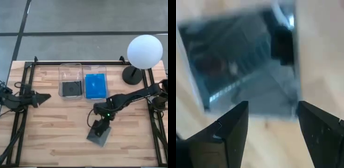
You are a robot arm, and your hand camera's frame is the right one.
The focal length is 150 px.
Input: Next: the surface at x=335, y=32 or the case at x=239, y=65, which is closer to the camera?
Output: the surface at x=335, y=32
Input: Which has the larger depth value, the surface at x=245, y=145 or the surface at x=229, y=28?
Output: the surface at x=245, y=145
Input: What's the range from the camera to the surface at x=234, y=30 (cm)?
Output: 17.2 centimeters
